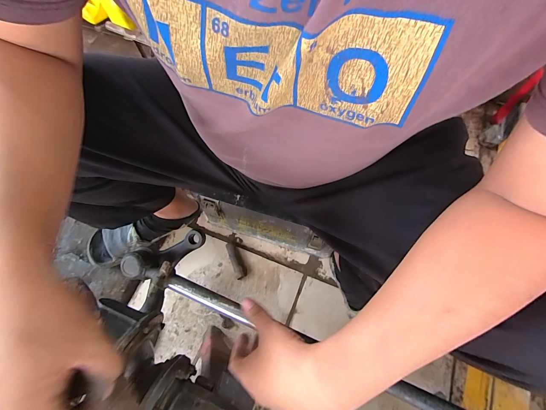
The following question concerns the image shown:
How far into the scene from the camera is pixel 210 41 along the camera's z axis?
0.649ft

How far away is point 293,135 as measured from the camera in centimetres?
28.6

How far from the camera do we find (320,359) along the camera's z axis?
0.238 m

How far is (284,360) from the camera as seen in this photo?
25.4 cm

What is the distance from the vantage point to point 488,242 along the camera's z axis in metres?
0.217

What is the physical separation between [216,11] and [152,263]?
343 mm

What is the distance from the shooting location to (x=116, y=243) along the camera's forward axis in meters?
0.686

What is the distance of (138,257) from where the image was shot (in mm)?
396

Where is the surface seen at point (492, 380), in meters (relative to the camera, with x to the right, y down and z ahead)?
(0.395, 0.316, 0.500)

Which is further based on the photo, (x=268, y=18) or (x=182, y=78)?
(x=182, y=78)

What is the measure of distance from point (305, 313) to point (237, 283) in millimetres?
192

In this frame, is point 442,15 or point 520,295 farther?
point 520,295

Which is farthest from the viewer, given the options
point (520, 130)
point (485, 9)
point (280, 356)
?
point (280, 356)

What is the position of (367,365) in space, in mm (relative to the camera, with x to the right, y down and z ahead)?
(74, 127, 220)

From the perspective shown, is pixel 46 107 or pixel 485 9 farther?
pixel 46 107

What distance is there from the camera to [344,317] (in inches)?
27.12

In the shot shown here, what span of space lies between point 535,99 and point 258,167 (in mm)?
275

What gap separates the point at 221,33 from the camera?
0.191 metres

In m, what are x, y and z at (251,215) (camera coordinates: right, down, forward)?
(-0.049, 0.024, 0.626)

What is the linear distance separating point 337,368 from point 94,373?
0.634 feet

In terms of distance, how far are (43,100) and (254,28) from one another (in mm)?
222

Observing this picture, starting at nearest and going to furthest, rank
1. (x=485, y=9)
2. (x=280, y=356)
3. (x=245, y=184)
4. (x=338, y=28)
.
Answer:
(x=485, y=9)
(x=338, y=28)
(x=280, y=356)
(x=245, y=184)

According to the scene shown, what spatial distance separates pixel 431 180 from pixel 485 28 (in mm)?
218
